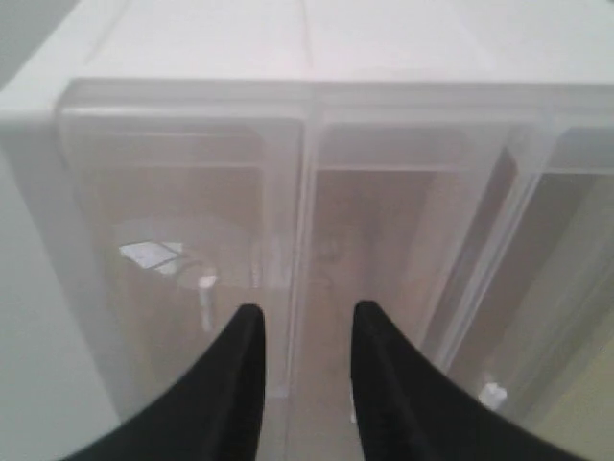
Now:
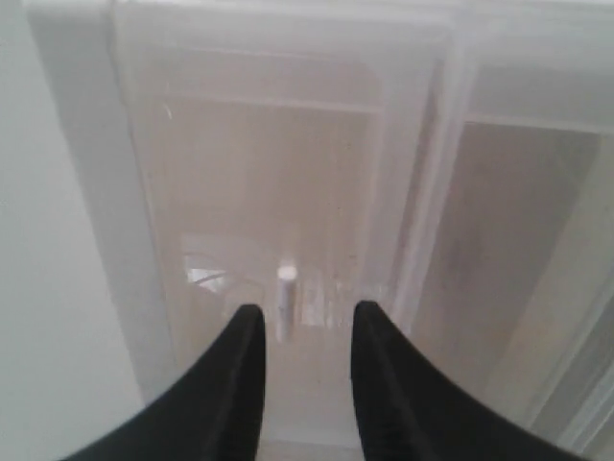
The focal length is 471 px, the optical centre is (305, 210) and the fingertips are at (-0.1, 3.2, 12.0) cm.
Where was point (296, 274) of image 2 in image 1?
[215, 278]
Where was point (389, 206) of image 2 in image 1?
[280, 227]
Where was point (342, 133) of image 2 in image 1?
[240, 181]
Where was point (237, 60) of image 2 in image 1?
[155, 140]
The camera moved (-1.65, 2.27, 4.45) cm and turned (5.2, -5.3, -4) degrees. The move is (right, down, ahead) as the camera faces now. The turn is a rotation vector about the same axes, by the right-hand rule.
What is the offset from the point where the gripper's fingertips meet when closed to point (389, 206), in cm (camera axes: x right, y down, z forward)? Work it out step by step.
In image 1: (280, 227)
Lens distortion: small
Without the rotation = (280, 227) rotated by (-5.2, 5.3, 4) degrees = (321, 270)
Disparity in x = 321 - 389 = -68 px
Pixels from centre = 321 - 305 = 16 px
Depth = (focal length * move right - pixels from centre * move ahead) / disparity = (471 * (-1.65) - 16 * 4.45) / (-68) = (-777.15 - 71.2) / (-68) = -848.35 / (-68) = 12.5 cm
Right of the camera = (x - centre x) * depth / focal length = (389 - 305) * 12.5 / 471 = 2.2 cm
Down from the camera = (y - centre y) * depth / focal length = (206 - 210) * 12.5 / 471 = -0.1 cm
Offset = (right, down, depth) - fingertips = (2.2, -0.1, 12.5) - (-0.1, 3.2, 12.0) = (2.3, -3.3, 0.5) cm
Between the fingers? no
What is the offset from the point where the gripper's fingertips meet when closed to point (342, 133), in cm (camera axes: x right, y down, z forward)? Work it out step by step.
In image 1: (240, 181)
Lens distortion: small
Without the rotation = (240, 181) rotated by (-5.2, 5.3, 4) degrees = (285, 221)
Disparity in y = 221 - 133 = 88 px
Pixels from centre = 221 - 210 = 11 px
Depth = (focal length * move down - pixels from centre * move ahead) / disparity = (471 * 2.27 - 11 * 4.45) / 88 = (1069.17 - 48.95) / 88 = 1020.22 / 88 = 11.6 cm
Right of the camera = (x - centre x) * depth / focal length = (342 - 305) * 11.6 / 471 = 0.9 cm
Down from the camera = (y - centre y) * depth / focal length = (133 - 210) * 11.6 / 471 = -1.9 cm
Offset = (right, down, depth) - fingertips = (0.9, -1.9, 11.6) - (-0.1, 3.2, 12.0) = (1.0, -5.1, -0.4) cm
Between the fingers? no
